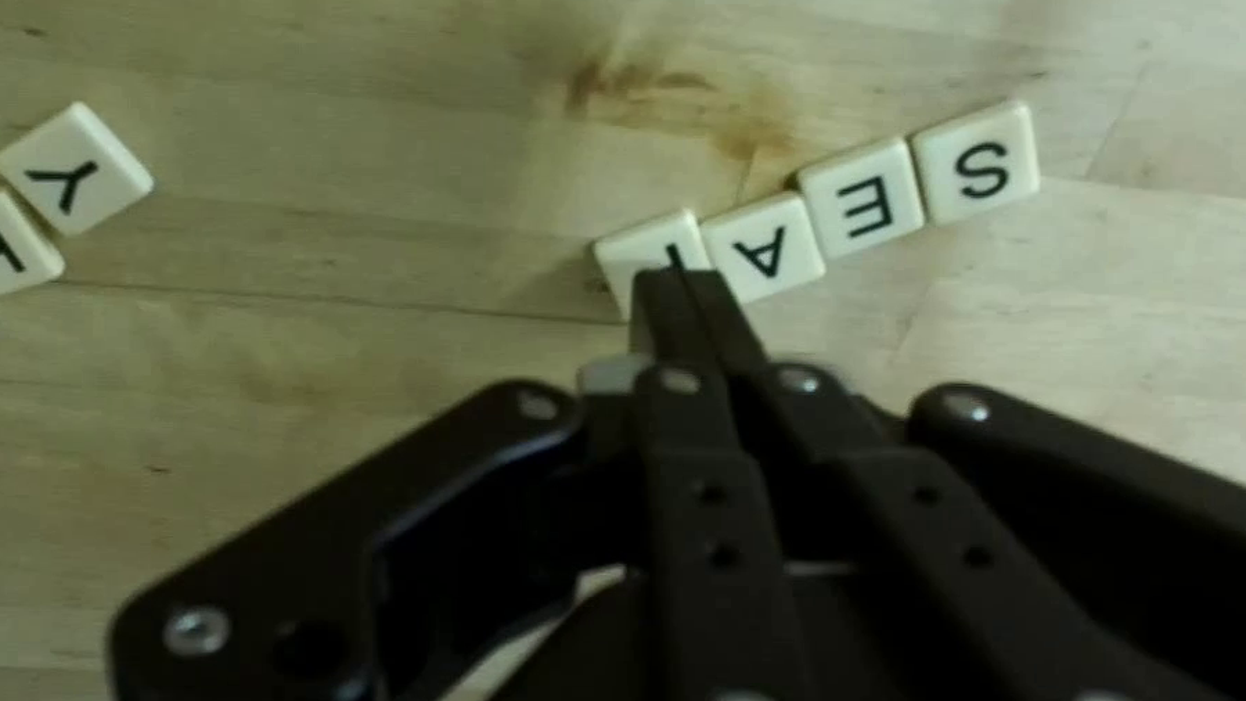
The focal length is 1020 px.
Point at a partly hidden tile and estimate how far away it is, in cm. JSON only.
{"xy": [643, 250], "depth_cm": 18.3}
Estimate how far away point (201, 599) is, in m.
0.089
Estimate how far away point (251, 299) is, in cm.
18.9
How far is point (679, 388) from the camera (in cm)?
12.6
